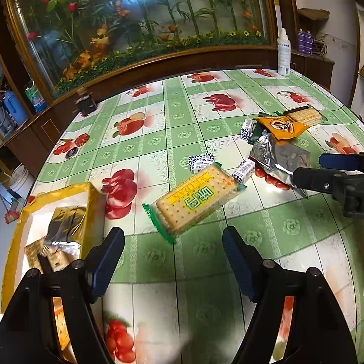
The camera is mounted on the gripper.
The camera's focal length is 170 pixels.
I'd like the distance from the camera to the silver foil packet at <279, 156>. -> 189 mm
Tell me which of the yellow box at <89, 213> and the surface at <175, 97> is more distant from the lens. -> the surface at <175, 97>
For this image, determine the depth of the table at <181, 125>. -> 309 mm
